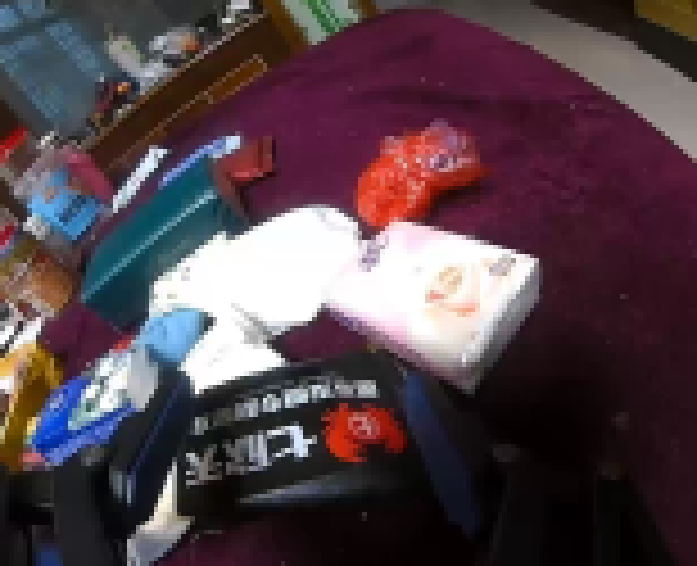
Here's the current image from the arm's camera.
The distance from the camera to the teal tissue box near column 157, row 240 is 24.5 centimetres.
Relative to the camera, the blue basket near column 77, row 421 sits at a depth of 14.6 centimetres.
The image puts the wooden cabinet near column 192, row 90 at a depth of 102.3 centimetres.
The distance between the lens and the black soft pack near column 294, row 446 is 11.2 centimetres.
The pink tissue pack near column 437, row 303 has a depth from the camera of 13.6 centimetres.
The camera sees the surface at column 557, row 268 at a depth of 14.7 centimetres.
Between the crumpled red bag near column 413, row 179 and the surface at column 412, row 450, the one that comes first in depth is the surface at column 412, row 450.
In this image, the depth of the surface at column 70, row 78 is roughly 112.3 centimetres.
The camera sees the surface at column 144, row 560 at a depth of 13.4 centimetres.
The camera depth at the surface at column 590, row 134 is 17.7 centimetres.
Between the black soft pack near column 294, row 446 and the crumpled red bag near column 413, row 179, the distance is 13.2 centimetres.
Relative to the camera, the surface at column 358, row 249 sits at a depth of 18.7 centimetres.
